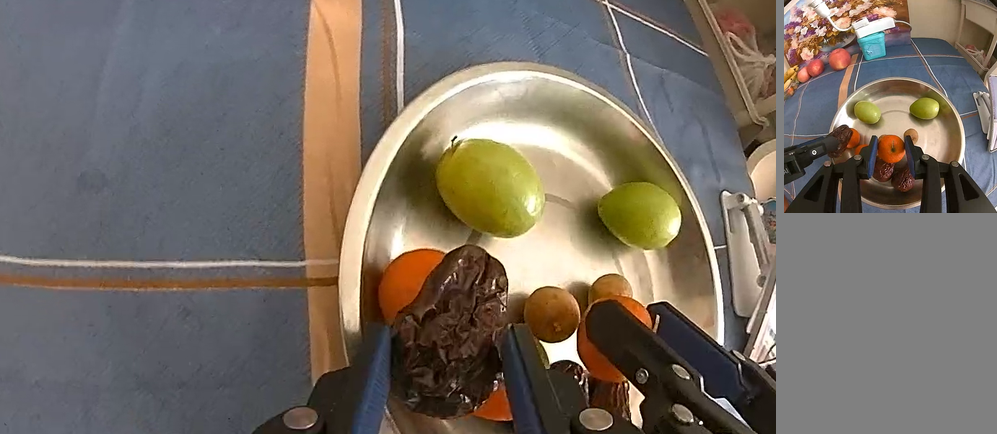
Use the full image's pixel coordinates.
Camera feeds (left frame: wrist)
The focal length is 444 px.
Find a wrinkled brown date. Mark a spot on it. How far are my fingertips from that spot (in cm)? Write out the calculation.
Where the fingertips would meet: pixel (440, 332), depth ≈ 13.1 cm
Wrinkled brown date: pixel (451, 335), depth ≈ 12.5 cm
Forward = object depth - fingertip depth = 12.5 - 13.1 = -0.6 cm
Right of the fingertips ≈ 0.3 cm
Down from the fingertips ≈ -0.1 cm
Distance = √(forward² + right² + down²) = √((-0.6)² + 0.3² + (-0.1)²) = 0.7 cm
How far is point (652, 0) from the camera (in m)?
0.383
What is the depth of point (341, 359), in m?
0.159
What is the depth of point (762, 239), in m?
0.307
